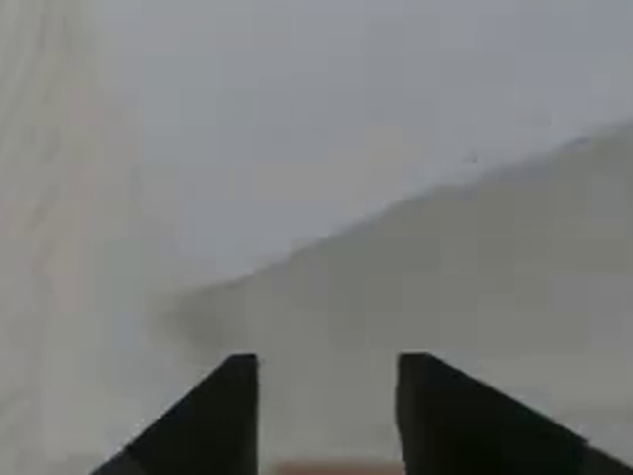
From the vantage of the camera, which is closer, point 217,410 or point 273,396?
point 217,410

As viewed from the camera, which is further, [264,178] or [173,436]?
[264,178]

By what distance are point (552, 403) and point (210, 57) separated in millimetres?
111

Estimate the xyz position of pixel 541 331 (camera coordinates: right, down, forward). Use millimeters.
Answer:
(50, 21, 172)

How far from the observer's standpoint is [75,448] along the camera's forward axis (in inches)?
6.28

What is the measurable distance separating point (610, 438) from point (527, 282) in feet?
0.126

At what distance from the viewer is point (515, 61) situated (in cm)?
18.3

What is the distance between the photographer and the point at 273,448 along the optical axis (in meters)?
0.163

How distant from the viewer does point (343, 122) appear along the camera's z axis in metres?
0.177

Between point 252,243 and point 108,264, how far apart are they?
0.108 feet

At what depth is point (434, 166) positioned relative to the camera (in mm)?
177

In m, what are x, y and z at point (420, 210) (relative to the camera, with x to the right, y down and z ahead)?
(0.023, -0.006, 0.175)

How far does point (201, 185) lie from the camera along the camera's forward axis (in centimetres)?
17.2

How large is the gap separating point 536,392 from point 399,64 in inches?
3.19

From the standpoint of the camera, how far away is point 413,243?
6.83 inches

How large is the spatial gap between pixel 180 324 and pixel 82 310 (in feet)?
0.072

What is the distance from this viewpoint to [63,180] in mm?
169

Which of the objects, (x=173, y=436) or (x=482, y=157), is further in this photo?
(x=482, y=157)

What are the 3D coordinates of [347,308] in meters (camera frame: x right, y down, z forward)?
(0.007, 0.016, 0.170)

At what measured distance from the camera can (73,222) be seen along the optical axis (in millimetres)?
168

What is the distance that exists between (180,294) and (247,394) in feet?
0.269
